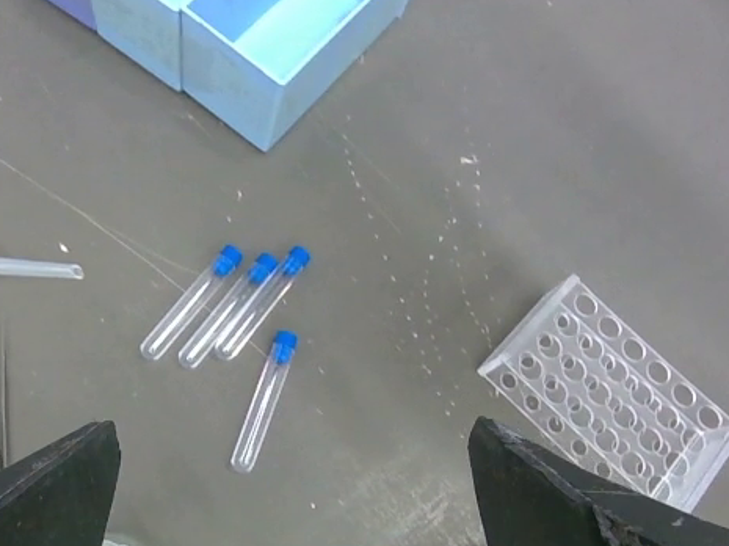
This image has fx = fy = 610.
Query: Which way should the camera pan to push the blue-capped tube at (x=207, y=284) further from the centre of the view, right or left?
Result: right
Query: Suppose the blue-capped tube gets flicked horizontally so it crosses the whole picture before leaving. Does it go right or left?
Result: right
